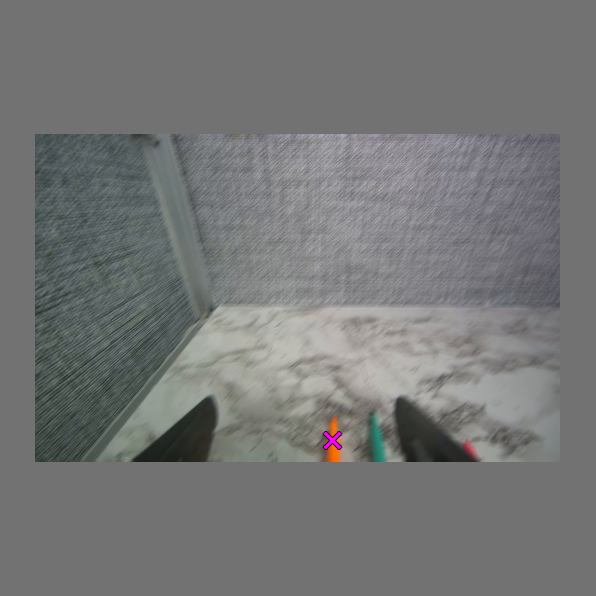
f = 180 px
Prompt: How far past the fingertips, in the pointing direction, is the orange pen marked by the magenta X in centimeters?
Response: 6.2 cm.

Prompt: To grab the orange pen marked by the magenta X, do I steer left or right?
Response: Right.

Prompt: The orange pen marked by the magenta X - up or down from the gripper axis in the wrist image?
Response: Down.

